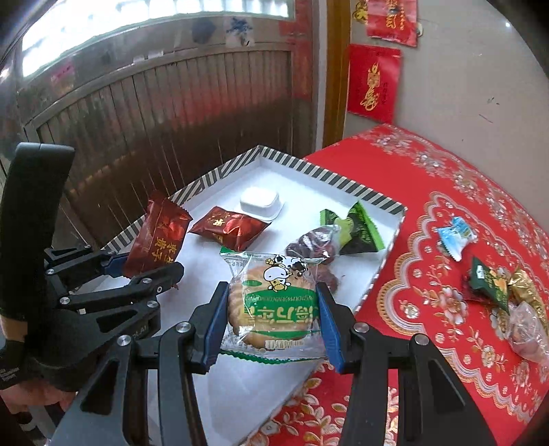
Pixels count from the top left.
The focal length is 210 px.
<question>From where this photo was taken, how far away is the brown slatted door at (154, 113)?</question>
<answer>30.4 centimeters</answer>
<question>For the red tablecloth at (429, 192) and point (433, 165), which is farther from the camera?</question>
<answer>point (433, 165)</answer>
<question>How much more distant from the viewpoint is point (300, 185) than point (206, 252)?</question>
<answer>6.8 centimeters</answer>
<question>Out of the dark red snack packet at (158, 240) and the white cup at (261, 202), which is closer in?</question>
<answer>the dark red snack packet</answer>
